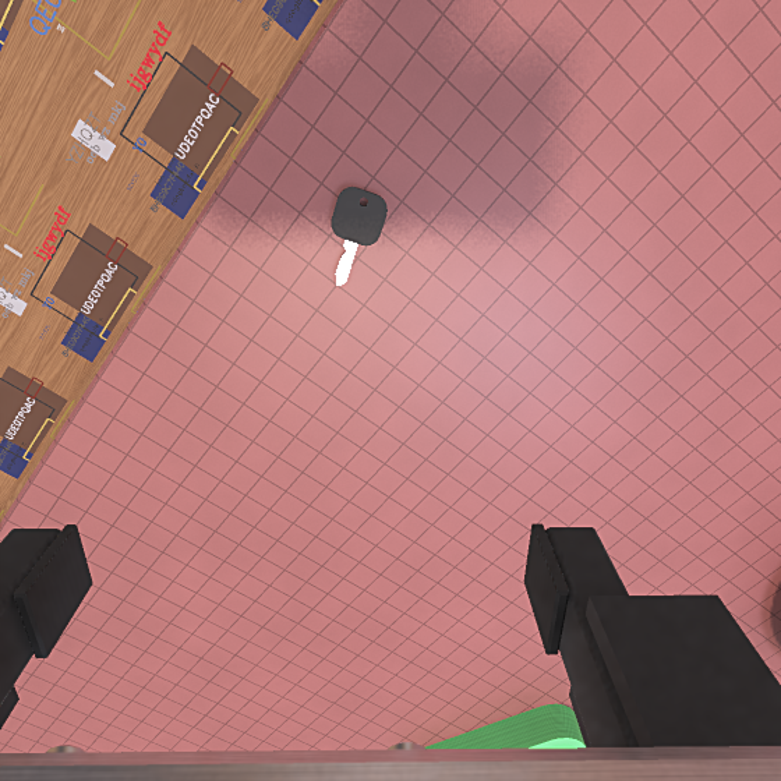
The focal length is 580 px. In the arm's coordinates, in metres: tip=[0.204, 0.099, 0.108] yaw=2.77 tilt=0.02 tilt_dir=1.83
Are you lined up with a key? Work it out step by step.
Key: at (356, 223)
Where the gripper would land: (346, 285)
Offset right in the picture ≈ 0.005 m
Offset up in the picture ≈ 0.030 m
Picture right, in the arm's axes = (cos(yaw), sin(yaw)) = (cos(2.77), sin(2.77)) = (-0.932, 0.363)
Picture up, in the arm's axes = (-sin(yaw), cos(yaw)) = (-0.363, -0.932)
Move = offset right × picture right + offset up × picture up = 0.005 × (-0.932, 0.363) + 0.030 × (-0.363, -0.932) = (-0.016, -0.026) m
Target = tip + move = (0.204, 0.099) + (-0.016, -0.026) = (0.188, 0.073) m
Length of the move = √((-0.016)² + (-0.026)²) = 0.031 m
Lined up (within 0.02 m)? 0.031 ≥ 0.02, so no
